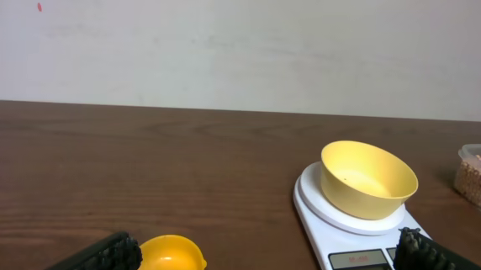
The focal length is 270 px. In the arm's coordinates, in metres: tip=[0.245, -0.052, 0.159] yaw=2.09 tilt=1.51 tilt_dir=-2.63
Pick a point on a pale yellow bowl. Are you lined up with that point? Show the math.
Pale yellow bowl: at (367, 180)
Spot straight below the gripper: below the picture
Error right in the picture ≈ 0.156 m
Error up in the picture ≈ 0.243 m
Picture right, in the arm's axes = (cos(yaw), sin(yaw)) = (cos(2.09), sin(2.09)) = (-0.496, 0.868)
Picture up, in the arm's axes = (-sin(yaw), cos(yaw)) = (-0.868, -0.496)
Move = error right * picture right + error up * picture up = 0.156 * (-0.496, 0.868) + 0.243 * (-0.868, -0.496) = (-0.288, 0.015) m
New position = tip + move = (0.245, -0.052) + (-0.288, 0.015) = (-0.043, -0.037) m
Distance to move = sqrt((-0.288)^2 + 0.015^2) = 0.288 m
Lined up (within 0.02 m)? 0.288 >= 0.02, so no
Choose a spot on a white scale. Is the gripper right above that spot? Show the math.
White scale: at (355, 242)
Spot straight below the gripper: below the picture
Error right in the picture ≈ 0.120 m
Error up in the picture ≈ 0.148 m
Picture right, in the arm's axes = (cos(yaw), sin(yaw)) = (cos(2.09), sin(2.09)) = (-0.496, 0.868)
Picture up, in the arm's axes = (-sin(yaw), cos(yaw)) = (-0.868, -0.496)
Move = error right * picture right + error up * picture up = 0.120 * (-0.496, 0.868) + 0.148 * (-0.868, -0.496) = (-0.188, 0.031) m
New position = tip + move = (0.245, -0.052) + (-0.188, 0.031) = (0.057, -0.021) m
Distance to move = sqrt((-0.188)^2 + 0.031^2) = 0.191 m
Lined up (within 0.02 m)? 0.191 >= 0.02, so no
